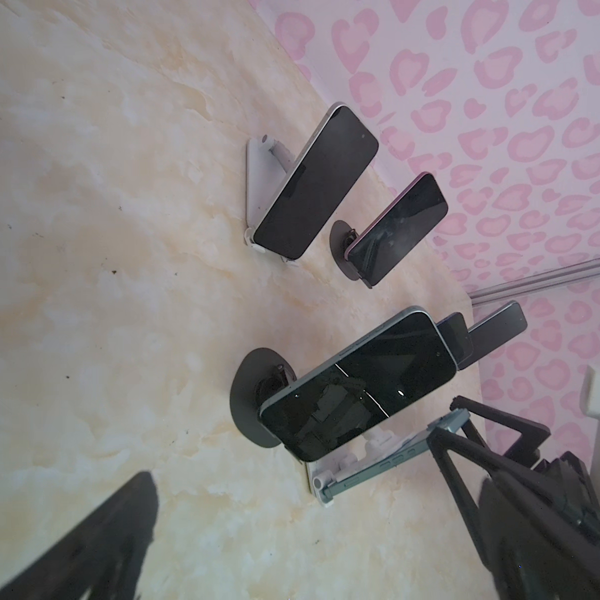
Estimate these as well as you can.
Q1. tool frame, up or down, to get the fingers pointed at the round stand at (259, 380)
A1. down

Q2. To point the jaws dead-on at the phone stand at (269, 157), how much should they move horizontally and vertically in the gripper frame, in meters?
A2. left: 0.05 meters; up: 0.05 meters

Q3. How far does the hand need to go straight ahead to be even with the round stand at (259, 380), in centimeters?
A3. 19 centimeters

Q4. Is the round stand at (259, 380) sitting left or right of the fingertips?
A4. left

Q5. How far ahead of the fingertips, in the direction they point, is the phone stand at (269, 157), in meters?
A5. 0.36 meters

